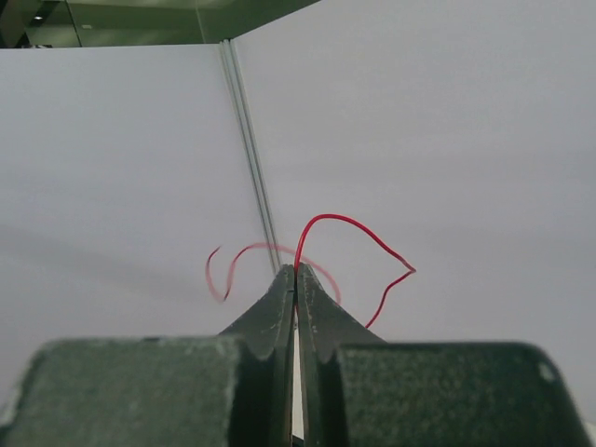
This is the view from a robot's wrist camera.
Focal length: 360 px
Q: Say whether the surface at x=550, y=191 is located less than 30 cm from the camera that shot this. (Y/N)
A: N.
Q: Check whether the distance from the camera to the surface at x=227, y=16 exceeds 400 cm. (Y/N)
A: N.
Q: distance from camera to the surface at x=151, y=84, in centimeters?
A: 90.3
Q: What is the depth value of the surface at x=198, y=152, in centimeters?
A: 101.3
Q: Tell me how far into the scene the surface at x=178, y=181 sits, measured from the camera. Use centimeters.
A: 97.5
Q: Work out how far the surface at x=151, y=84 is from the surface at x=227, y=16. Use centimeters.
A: 223.8
